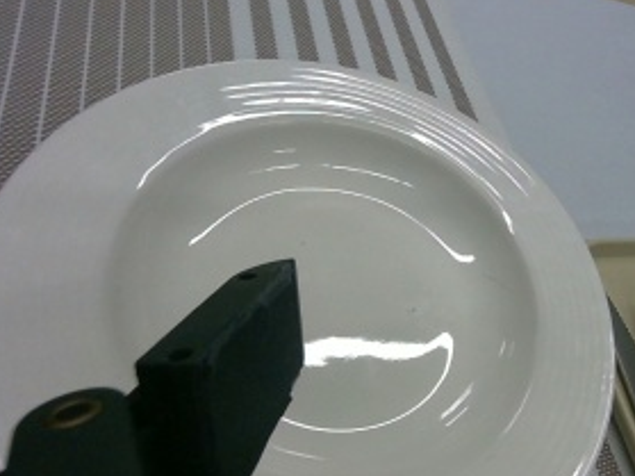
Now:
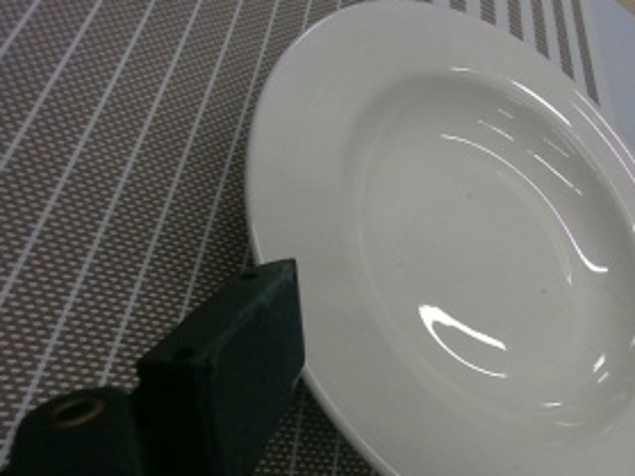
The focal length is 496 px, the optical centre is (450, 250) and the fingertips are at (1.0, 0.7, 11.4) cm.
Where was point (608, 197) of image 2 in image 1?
[464, 184]
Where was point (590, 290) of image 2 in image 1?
[470, 286]
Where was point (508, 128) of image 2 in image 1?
[331, 158]
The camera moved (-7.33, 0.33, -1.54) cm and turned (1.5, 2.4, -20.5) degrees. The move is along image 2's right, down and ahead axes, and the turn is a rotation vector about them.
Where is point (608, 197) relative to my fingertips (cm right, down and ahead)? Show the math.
Match in image 1: (464, 184)
Lens distortion: small
Corrected for the turn = (464, 184) rotated by (-1.5, -2.4, 20.5) degrees = (463, 202)
Shift in x = 463 - 608 = -145 px
Pixels from centre = 463 - 450 = 13 px
Depth = (focal length * move right - pixels from centre * move ahead) / shift = (496 * (-7.33) - 13 * (-1.54)) / (-145) = (-3635.68 - (-20.02)) / (-145) = -3615.66 / (-145) = 24.9 cm
Right of the camera = (x - centre x) * depth / focal length = (608 - 450) * 24.9 / 496 = 7.9 cm
Down from the camera = (y - centre y) * depth / focal length = (197 - 250) * 24.9 / 496 = -2.7 cm
Offset = (right, down, depth) - fingertips = (7.9, -2.7, 24.9) - (1.0, 0.7, 11.4) = (6.9, -3.4, 13.5) cm
Is that point where the fingertips would close? no
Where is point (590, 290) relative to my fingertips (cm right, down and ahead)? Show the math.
Match in image 1: (470, 286)
Lens distortion: small
Corrected for the turn = (470, 286) rotated by (-1.5, -2.4, 20.5) degrees = (433, 300)
Shift in x = 433 - 590 = -157 px
Pixels from centre = 433 - 450 = -17 px
Depth = (focal length * move right - pixels from centre * move ahead) / shift = (496 * (-7.33) - (-17) * (-1.54)) / (-157) = (-3635.68 - 26.18) / (-157) = -3661.86 / (-157) = 23.3 cm
Right of the camera = (x - centre x) * depth / focal length = (590 - 450) * 23.3 / 496 = 6.6 cm
Down from the camera = (y - centre y) * depth / focal length = (290 - 250) * 23.3 / 496 = 1.9 cm
Offset = (right, down, depth) - fingertips = (6.6, 1.9, 23.3) - (1.0, 0.7, 11.4) = (5.6, 1.2, 11.9) cm
Is that point where the fingertips would close? no
